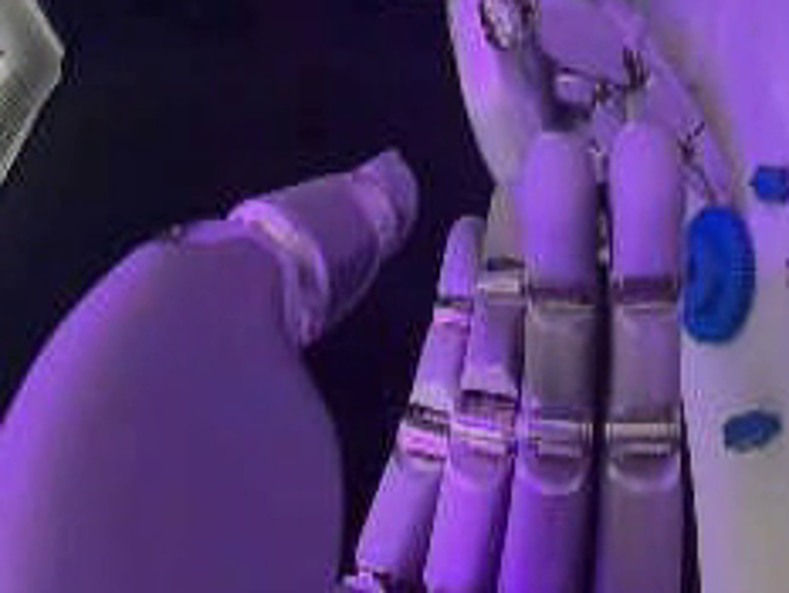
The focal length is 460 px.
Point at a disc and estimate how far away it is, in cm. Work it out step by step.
Position in the image: (719, 276)
Edge pixels: (719, 208), (719, 343)
Size in the image = 343 - 208 = 135 px
Real size ≈ 5.9 cm
Depth = focal length * real size / size in the image = 460 * 5.9 / 135 = 20.1 cm
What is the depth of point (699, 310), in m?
0.212
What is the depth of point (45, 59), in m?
1.263
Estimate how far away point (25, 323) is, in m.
0.949
